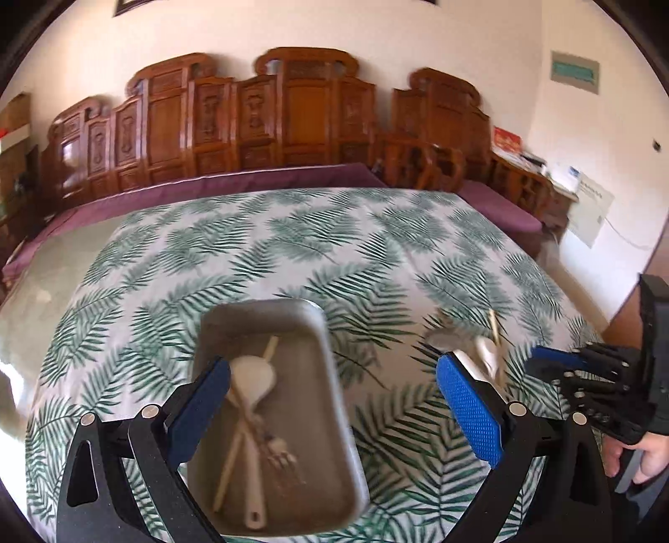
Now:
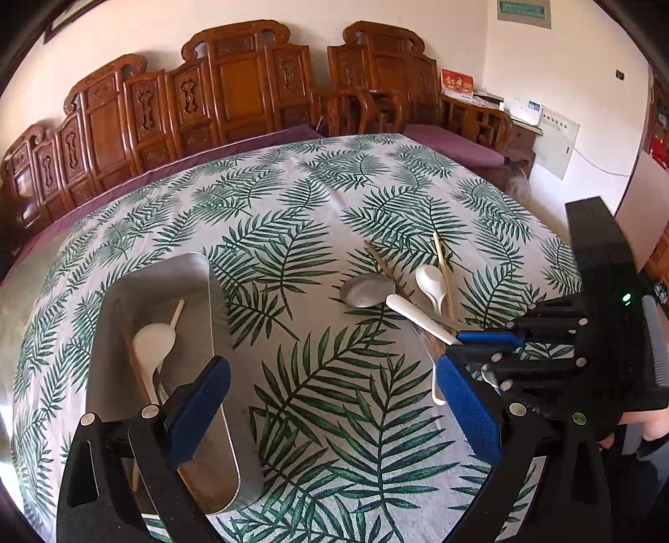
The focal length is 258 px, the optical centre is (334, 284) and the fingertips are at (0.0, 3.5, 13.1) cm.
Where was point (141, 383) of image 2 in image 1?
[242, 411]
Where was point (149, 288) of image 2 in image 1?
[247, 321]
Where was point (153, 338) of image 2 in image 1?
[251, 370]
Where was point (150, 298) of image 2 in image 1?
[242, 329]
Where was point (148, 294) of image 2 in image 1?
[243, 326]
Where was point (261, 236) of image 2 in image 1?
[346, 287]
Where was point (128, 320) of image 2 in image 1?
[214, 345]
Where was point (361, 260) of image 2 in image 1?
[433, 325]
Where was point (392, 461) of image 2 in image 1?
[449, 487]
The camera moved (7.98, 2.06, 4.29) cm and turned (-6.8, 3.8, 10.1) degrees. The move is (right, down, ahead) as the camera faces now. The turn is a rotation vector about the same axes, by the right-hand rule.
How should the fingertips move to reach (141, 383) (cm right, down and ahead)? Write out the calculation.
In image 1: (242, 411)
Lens distortion: too large to triangulate
Depth by eye ~ 16.4 cm
Right of the camera ~ -16.7 cm
Down from the camera ~ 8.5 cm
Offset = (right, down, depth) - fingertips = (-16.7, 8.5, 16.4) - (0.0, 3.5, 13.1) = (-16.7, 5.0, 3.3) cm
Between the fingers? no
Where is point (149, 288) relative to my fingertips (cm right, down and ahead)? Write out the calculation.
In image 1: (247, 321)
Lens distortion: too large to triangulate
Depth by eye ~ 20.5 cm
Right of the camera ~ -18.1 cm
Down from the camera ~ 0.4 cm
Offset = (right, down, depth) - fingertips = (-18.1, 0.4, 20.5) - (0.0, 3.5, 13.1) = (-18.1, -3.1, 7.4) cm
Between the fingers? no
